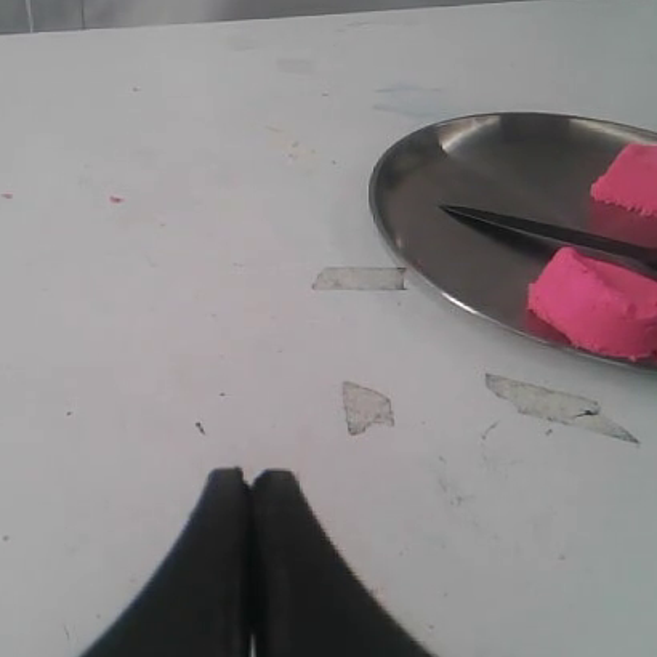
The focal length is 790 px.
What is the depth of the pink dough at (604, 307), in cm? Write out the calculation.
True size ~ 4.5 cm
Edges: (590, 350), (618, 267)
Size in the image = sqrt((618 - 590)**2 + (350 - 267)**2) = 88 px
Depth = focal length * true size / size in the image = 790 * 4.5 / 88 = 40.4 cm
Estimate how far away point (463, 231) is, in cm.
46.0
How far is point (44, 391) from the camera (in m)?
0.34
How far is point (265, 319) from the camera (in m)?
0.39
